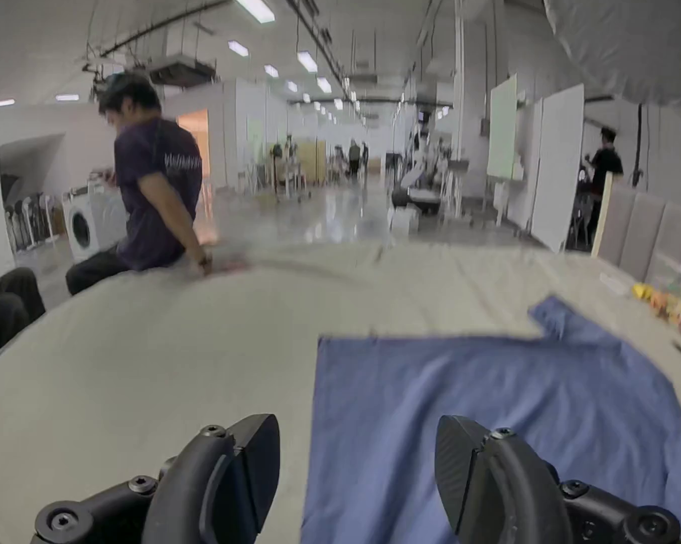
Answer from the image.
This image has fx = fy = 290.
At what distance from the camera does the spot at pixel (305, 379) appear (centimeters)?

Around 39.5 centimeters.

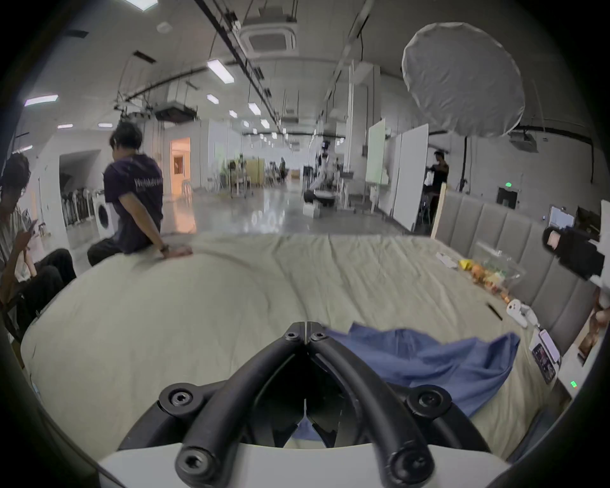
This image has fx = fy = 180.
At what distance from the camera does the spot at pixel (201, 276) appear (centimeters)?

Around 54.4 centimeters.

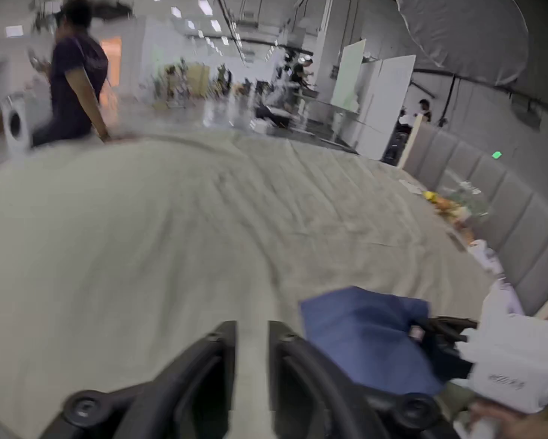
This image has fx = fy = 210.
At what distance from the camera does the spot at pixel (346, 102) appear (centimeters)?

Around 341.2 centimeters.

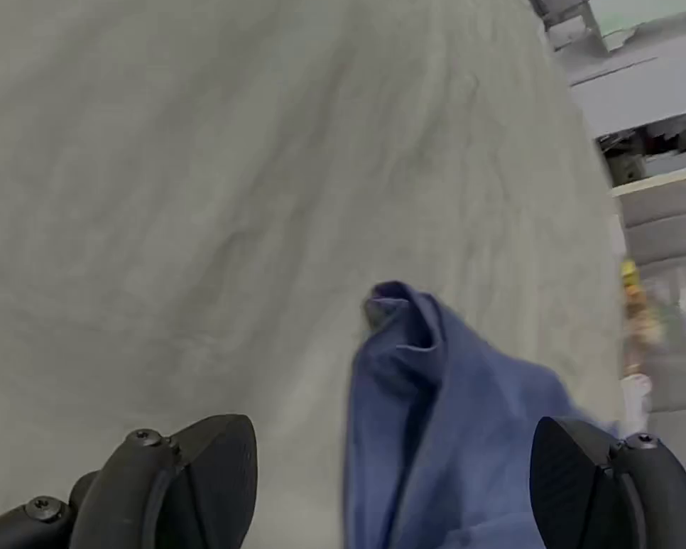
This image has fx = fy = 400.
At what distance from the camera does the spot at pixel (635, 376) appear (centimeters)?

Around 82.0 centimeters.

